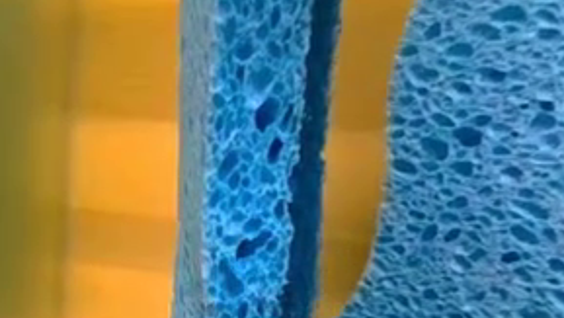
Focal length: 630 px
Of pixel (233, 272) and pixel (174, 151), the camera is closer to pixel (233, 272).
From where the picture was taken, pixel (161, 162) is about 18.0 centimetres away.
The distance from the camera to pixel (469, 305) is 11.8 centimetres.
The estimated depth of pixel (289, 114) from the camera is 8.1 centimetres.
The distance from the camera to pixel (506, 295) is 11.5 centimetres.
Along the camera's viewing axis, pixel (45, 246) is 18.0 centimetres out.
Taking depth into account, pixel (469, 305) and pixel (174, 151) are 9.3 centimetres apart.
